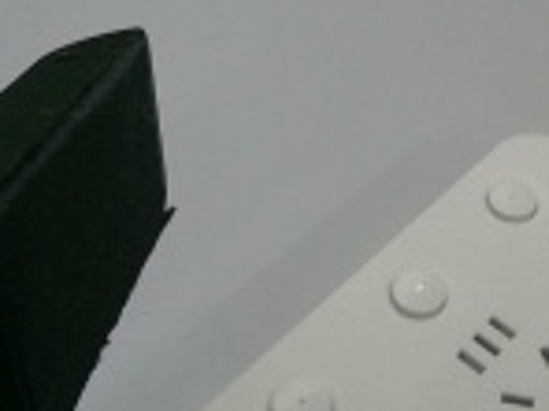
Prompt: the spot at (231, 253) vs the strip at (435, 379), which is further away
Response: The spot at (231, 253)

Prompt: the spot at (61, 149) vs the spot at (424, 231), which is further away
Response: The spot at (424, 231)

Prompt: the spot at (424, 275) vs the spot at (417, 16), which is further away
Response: The spot at (417, 16)

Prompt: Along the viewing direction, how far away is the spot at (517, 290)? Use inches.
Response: 8.3 inches

